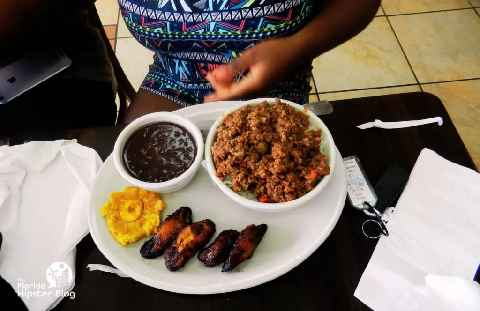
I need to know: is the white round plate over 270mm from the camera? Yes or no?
yes

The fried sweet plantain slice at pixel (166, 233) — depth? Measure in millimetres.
454mm

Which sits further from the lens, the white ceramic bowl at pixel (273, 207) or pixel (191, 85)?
pixel (191, 85)

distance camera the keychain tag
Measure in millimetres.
504mm

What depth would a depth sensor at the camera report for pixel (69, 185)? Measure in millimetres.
508mm

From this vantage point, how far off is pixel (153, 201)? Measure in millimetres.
485mm

